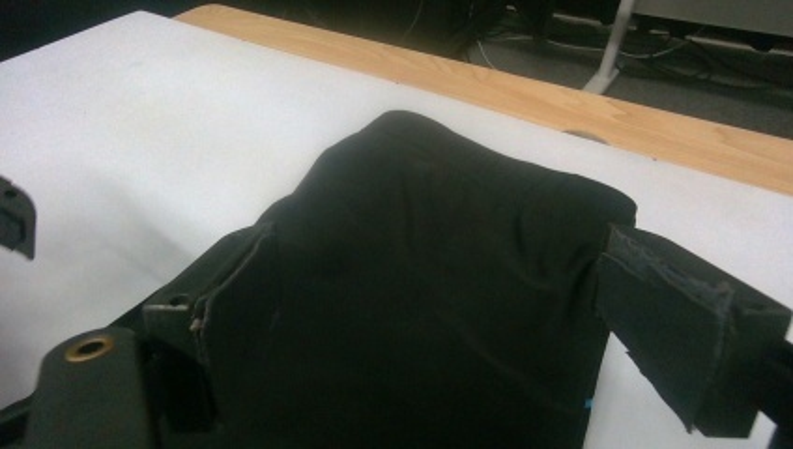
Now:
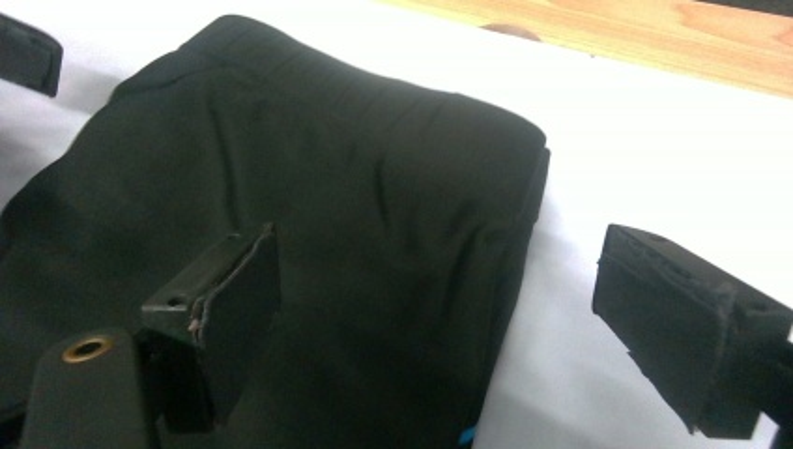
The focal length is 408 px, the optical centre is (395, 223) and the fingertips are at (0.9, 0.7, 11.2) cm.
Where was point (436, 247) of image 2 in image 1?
[560, 275]
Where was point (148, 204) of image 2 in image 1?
[349, 236]
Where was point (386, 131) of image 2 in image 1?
[522, 195]
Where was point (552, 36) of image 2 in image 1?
[618, 142]
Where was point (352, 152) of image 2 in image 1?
[498, 207]
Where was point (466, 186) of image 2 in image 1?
[582, 234]
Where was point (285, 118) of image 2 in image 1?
[450, 181]
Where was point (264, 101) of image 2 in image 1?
[435, 169]
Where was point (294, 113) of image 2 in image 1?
[456, 178]
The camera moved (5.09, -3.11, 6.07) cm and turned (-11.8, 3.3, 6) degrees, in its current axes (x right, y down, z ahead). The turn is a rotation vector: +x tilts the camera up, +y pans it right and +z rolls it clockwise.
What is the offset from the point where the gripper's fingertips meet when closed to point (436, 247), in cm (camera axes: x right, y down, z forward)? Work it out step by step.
Match in image 1: (560, 275)
Lens distortion: small
Without the rotation = (560, 275) rotated by (11.8, -3.3, -6) degrees = (533, 175)
Parallax in x = 533 − 436 = 97 px
Pixels from centre = 533 − 395 = 138 px
Depth = (focal length × move right − pixels from centre × move ahead) / parallax = (408 × 5.09 − 138 × 6.07) / 97 = (2076.72 − 837.66) / 97 = 1239.06 / 97 = 12.8 cm
Right of the camera = (x − centre x) × depth / focal length = (436 − 395) × 12.8 / 408 = 1.3 cm
Down from the camera = (y − centre y) × depth / focal length = (247 − 223) × 12.8 / 408 = 0.8 cm
Offset = (right, down, depth) − fingertips = (1.3, 0.8, 12.8) − (0.9, 0.7, 11.2) = (0.4, 0.1, 1.6) cm
Between the fingers? maybe
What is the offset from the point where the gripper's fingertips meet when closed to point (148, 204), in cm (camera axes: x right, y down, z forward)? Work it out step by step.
Match in image 1: (349, 236)
Lens distortion: small
Without the rotation = (349, 236) rotated by (11.8, -3.3, -6) degrees = (321, 157)
Parallax in x = 321 − 148 = 173 px
Pixels from centre = 321 − 395 = -74 px
Depth = (focal length × move right − pixels from centre × move ahead) / parallax = (408 × 5.09 − (-74) × 6.07) / 173 = (2076.72 − (-449.18)) / 173 = 2525.9 / 173 = 14.6 cm
Right of the camera = (x − centre x) × depth / focal length = (148 − 395) × 14.6 / 408 = -8.8 cm
Down from the camera = (y − centre y) × depth / focal length = (204 − 223) × 14.6 / 408 = -0.7 cm
Offset = (right, down, depth) − fingertips = (-8.8, -0.7, 14.6) − (0.9, 0.7, 11.2) = (-9.7, -1.4, 3.4) cm
Between the fingers? no
